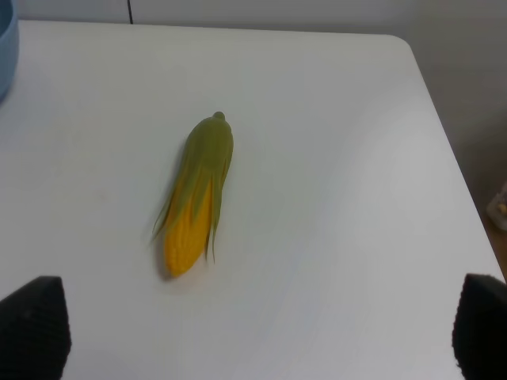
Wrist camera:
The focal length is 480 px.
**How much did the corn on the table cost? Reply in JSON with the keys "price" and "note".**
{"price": null, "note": "The photo doesn't show what the corn cost, so I can't tell."}

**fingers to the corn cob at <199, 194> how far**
31.4 centimetres

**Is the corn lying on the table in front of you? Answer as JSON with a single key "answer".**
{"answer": "yes"}

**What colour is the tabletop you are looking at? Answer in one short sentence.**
The tabletop is white.

